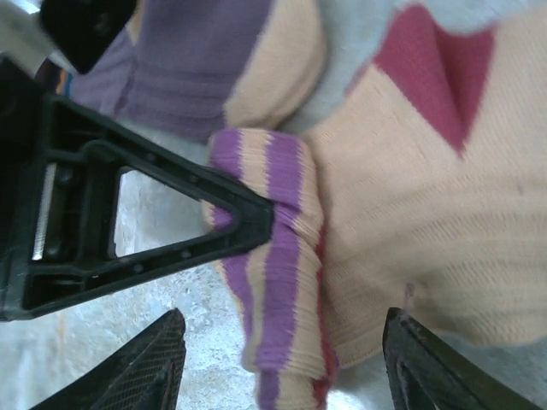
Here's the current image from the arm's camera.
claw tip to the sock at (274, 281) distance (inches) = 0.6
